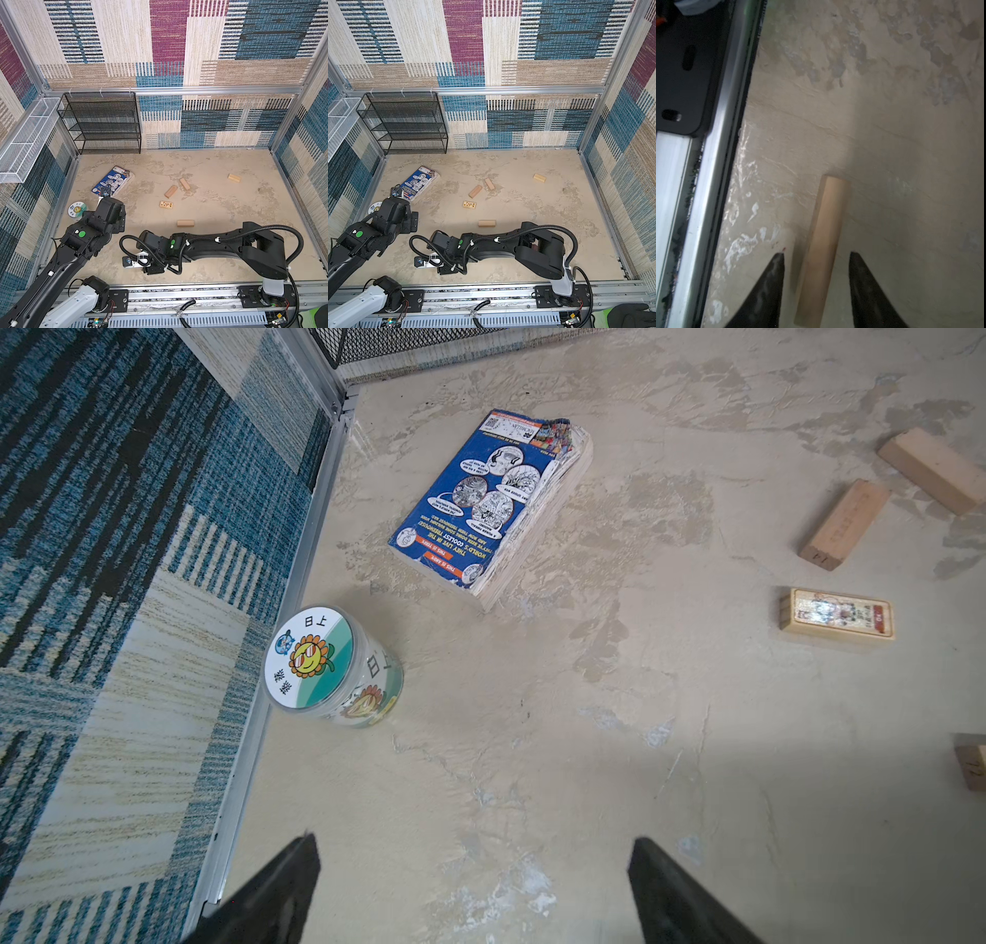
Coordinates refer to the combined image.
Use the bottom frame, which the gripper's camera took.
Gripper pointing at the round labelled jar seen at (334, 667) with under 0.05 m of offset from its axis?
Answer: no
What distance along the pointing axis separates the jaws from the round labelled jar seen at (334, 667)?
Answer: 154 mm
